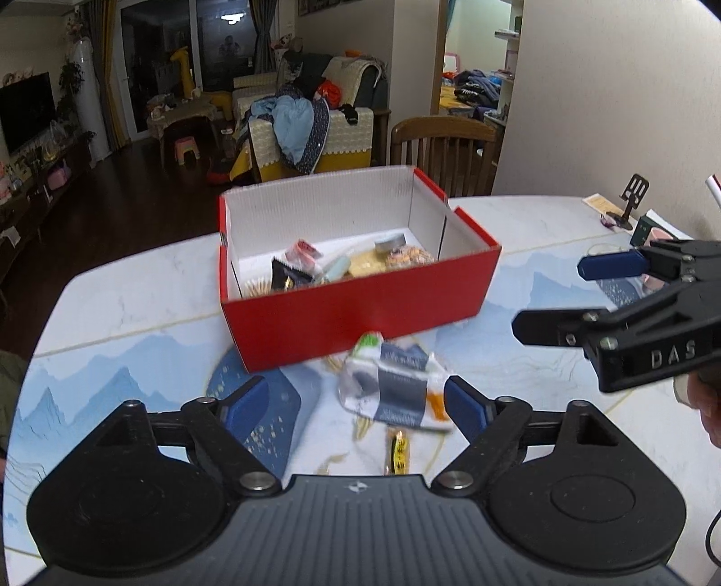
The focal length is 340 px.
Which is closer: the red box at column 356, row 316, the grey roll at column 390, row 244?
the red box
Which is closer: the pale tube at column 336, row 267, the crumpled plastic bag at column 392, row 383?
the crumpled plastic bag
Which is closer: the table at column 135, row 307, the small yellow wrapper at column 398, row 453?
the small yellow wrapper
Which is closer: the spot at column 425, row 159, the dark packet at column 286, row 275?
the dark packet at column 286, row 275
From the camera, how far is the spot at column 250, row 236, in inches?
~17.9 in
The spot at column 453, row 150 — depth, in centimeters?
~115.3 cm
